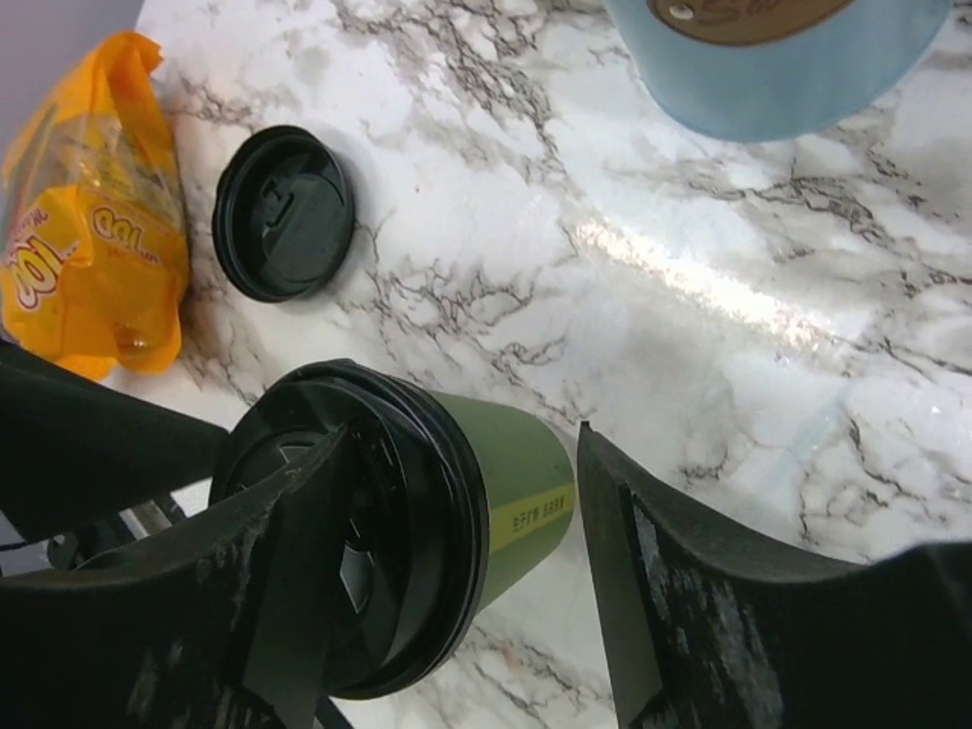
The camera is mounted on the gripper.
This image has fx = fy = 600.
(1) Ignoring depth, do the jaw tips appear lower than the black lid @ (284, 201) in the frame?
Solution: yep
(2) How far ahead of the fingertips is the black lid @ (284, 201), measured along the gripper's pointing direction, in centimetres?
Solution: 19.7 cm
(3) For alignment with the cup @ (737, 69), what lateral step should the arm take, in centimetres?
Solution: right: 7.7 cm
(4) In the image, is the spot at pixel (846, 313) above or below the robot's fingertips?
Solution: above
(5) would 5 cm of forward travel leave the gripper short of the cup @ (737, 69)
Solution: yep
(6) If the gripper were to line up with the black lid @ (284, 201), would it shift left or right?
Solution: left
